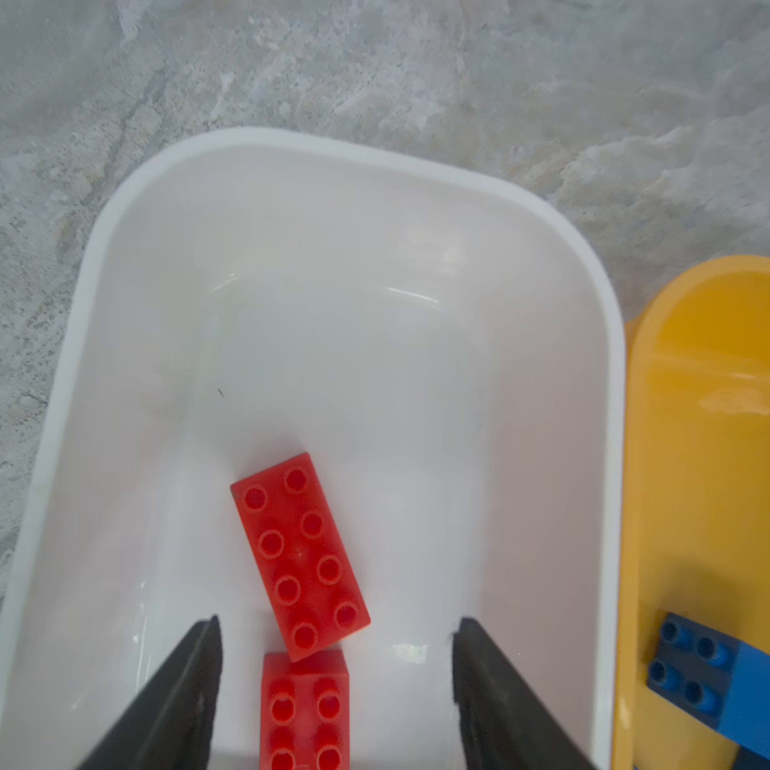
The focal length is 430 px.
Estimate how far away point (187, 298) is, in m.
0.175
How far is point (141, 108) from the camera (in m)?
0.197
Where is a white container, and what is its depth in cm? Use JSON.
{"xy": [339, 300], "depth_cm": 18.9}
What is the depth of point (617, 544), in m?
0.126
